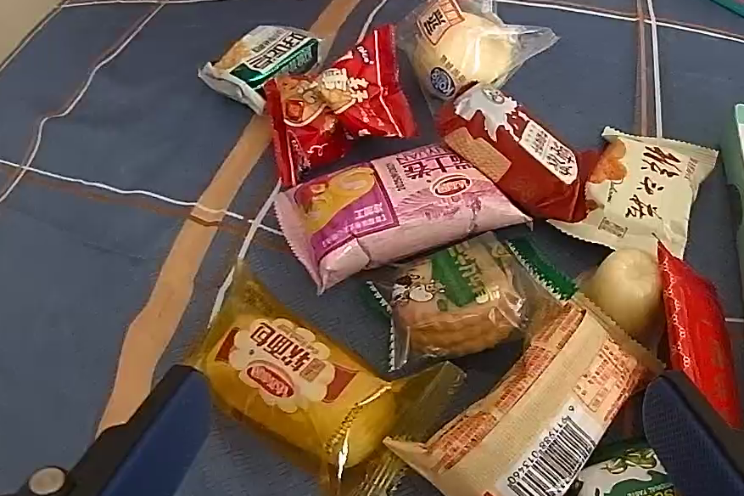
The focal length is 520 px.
- Horizontally speaking, is the snacks between the yellow packet at <288, 385> and the left edge of the image?
- No
- Trading the positions of the yellow packet at <288, 385> and the snacks, which of them, the yellow packet at <288, 385> or the snacks, moves to the right?
- The yellow packet
- Which has less clearance from the photo's bottom edge, the snacks or the yellow packet at <288, 385>?
- The yellow packet
- After a quarter turn clockwise of the image, which of the yellow packet at <288, 385> or the snacks lies closer to the left edge?
- The yellow packet
